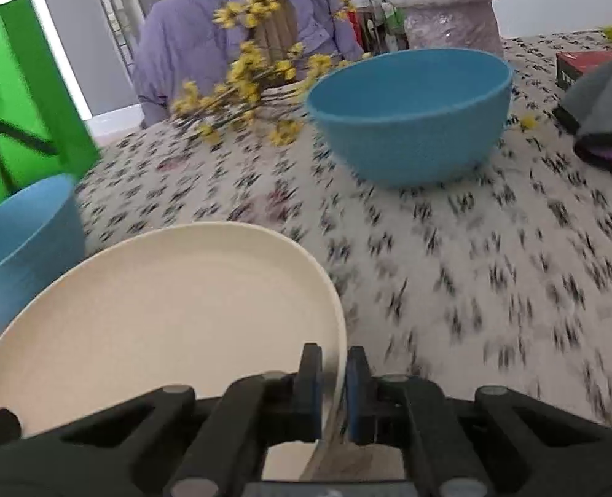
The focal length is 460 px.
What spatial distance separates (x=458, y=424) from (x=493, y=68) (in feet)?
0.97

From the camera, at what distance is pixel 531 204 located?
0.861 ft

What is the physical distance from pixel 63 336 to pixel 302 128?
320 millimetres

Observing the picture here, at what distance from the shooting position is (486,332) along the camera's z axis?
0.20 meters

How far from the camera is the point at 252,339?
193 mm

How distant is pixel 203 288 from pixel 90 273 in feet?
0.22

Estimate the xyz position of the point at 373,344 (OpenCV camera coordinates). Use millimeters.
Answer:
(32, 47, 217)

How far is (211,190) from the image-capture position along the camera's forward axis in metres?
0.40

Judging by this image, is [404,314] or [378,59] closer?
[404,314]

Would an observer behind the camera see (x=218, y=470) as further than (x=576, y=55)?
No

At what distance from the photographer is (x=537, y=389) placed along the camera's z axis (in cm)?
17.0

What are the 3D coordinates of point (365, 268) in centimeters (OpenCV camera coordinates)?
(3.4, 1.2, 26.3)

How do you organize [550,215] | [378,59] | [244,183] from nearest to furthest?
[550,215]
[378,59]
[244,183]

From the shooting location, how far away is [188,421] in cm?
8.5

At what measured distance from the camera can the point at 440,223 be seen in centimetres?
27.5

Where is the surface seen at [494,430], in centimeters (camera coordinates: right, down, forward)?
(3.4, 3.3, 7.3)

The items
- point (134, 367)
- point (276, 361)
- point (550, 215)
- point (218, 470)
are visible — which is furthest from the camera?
point (550, 215)

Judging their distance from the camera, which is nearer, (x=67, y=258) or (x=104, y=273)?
(x=104, y=273)

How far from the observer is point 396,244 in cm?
27.3

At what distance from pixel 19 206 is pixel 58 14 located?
8.830ft

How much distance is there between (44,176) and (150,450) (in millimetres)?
570

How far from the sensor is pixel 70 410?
0.19m

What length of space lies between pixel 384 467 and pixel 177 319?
0.12 m
